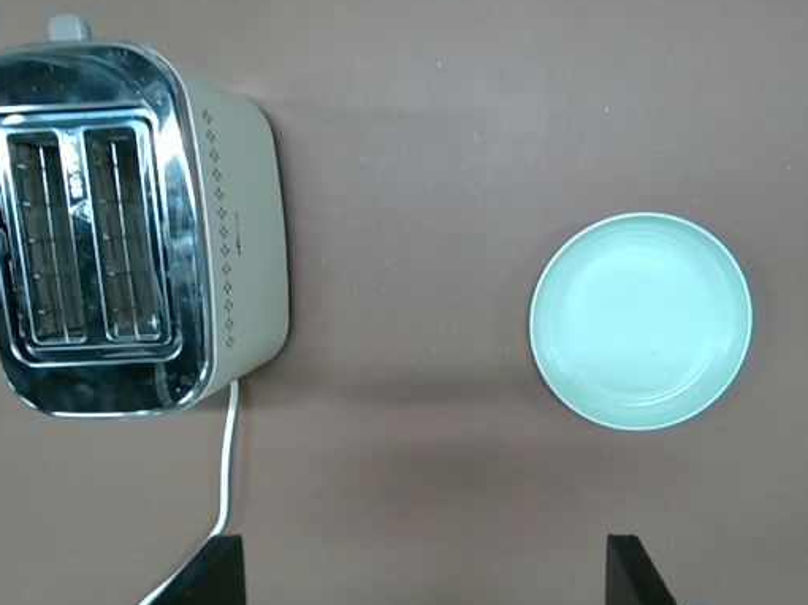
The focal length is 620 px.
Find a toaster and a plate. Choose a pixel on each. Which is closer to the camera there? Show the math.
Toaster: at (124, 189), depth ≈ 43.6 cm
Plate: at (642, 309), depth ≈ 57.0 cm
Comparison: 43.6 < 57.0
Closer to the camera: toaster
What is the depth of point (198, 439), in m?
0.610
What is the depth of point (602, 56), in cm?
54.4
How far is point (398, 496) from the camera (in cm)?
61.2
